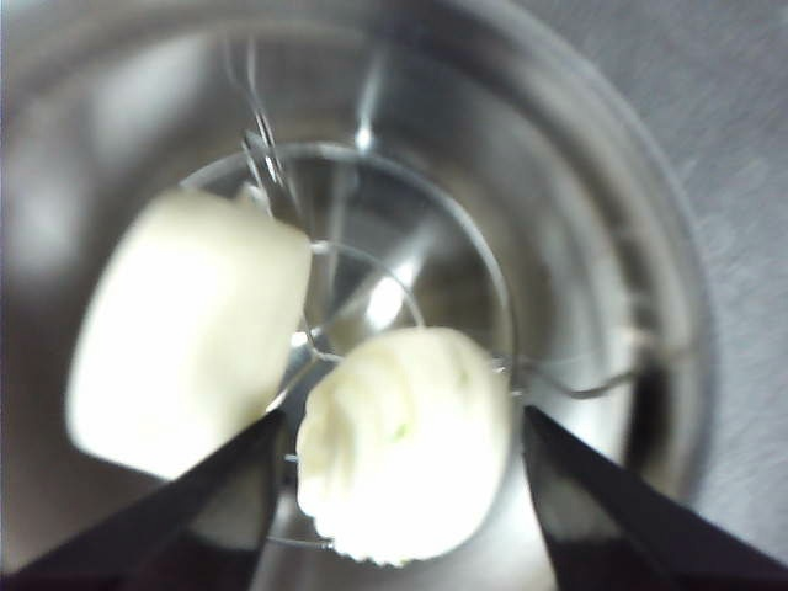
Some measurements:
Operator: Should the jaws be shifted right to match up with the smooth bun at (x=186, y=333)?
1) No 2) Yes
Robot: 1
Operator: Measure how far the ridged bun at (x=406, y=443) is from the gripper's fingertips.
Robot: 7 mm
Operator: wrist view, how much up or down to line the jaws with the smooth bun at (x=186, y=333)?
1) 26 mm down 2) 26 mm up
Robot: 2
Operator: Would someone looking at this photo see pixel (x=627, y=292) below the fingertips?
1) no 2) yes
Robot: 1
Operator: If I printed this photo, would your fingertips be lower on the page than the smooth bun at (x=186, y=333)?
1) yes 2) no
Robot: 1
